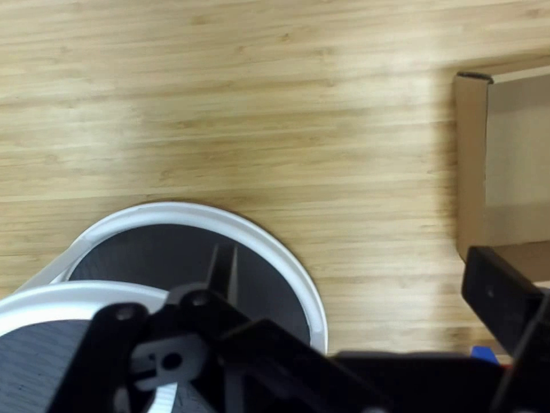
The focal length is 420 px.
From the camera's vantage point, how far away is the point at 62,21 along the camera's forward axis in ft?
1.23

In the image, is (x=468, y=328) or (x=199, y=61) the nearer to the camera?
(x=199, y=61)

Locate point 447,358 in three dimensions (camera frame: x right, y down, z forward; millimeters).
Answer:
(39, 35, 95)

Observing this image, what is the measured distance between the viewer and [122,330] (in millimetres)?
101

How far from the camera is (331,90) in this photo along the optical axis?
1.233 ft

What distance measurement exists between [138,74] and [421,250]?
31.7cm

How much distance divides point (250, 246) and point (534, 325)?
0.31 m

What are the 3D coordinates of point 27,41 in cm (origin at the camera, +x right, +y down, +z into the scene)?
(-22.3, -14.9, 38.1)

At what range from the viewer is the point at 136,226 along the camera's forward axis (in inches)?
15.82

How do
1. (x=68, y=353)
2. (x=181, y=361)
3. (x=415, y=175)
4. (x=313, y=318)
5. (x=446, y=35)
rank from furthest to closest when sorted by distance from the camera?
(x=313, y=318)
(x=415, y=175)
(x=446, y=35)
(x=68, y=353)
(x=181, y=361)

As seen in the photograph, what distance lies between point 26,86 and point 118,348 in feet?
1.27

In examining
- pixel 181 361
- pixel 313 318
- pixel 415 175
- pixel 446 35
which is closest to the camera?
pixel 181 361

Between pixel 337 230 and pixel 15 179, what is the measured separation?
32.9 centimetres

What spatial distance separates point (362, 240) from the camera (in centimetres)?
42.0

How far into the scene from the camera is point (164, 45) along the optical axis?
373mm

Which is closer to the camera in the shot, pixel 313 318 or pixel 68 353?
pixel 68 353

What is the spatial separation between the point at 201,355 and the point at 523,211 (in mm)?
381

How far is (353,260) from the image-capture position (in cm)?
42.8

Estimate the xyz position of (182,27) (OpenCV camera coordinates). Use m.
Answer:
(-0.080, -0.156, 0.367)

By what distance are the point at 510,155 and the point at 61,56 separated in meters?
0.42

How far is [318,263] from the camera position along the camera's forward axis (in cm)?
43.2

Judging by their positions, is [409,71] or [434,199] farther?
[434,199]

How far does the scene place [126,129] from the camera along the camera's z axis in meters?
0.40
